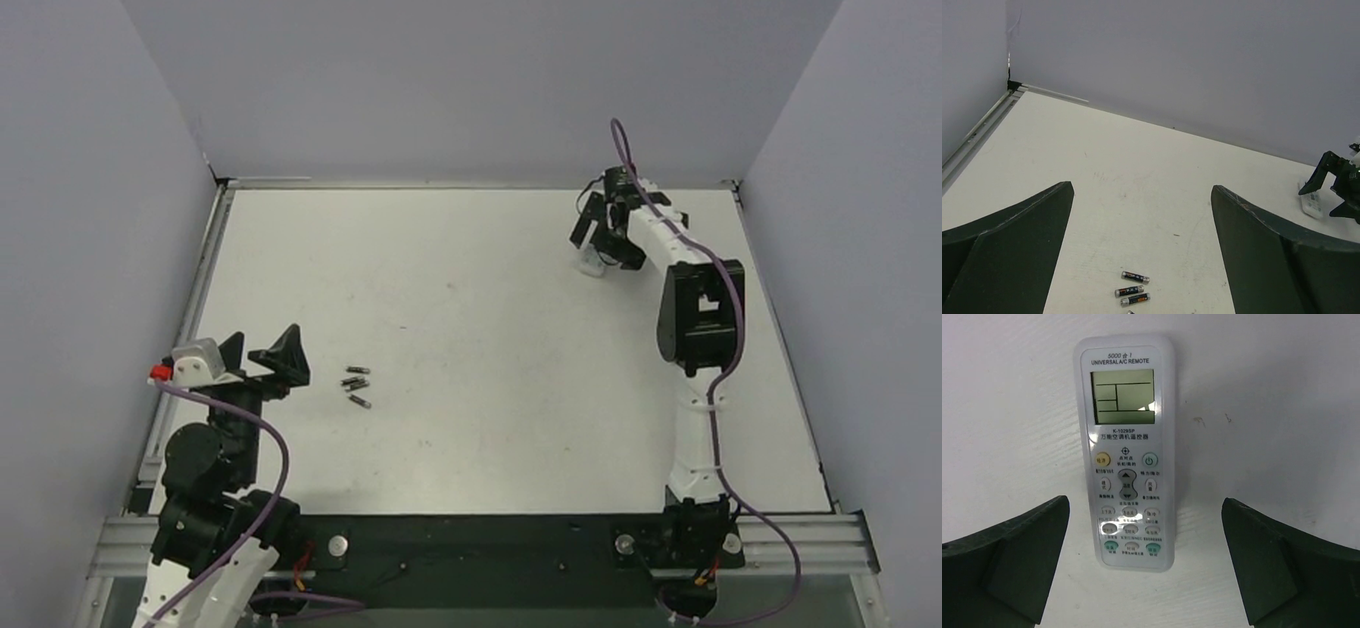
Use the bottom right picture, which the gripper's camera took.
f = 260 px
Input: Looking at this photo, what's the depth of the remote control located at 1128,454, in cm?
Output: Approximately 13.6 centimeters.
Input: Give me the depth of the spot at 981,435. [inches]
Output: Its depth is about 6.5 inches.
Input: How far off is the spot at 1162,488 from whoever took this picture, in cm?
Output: About 14.0 centimeters from the camera.
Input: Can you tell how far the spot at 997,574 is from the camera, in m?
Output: 0.078 meters from the camera.
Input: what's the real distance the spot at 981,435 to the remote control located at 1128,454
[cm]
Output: Close to 10.3 centimeters.
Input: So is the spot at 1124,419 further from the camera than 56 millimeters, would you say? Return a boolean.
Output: true
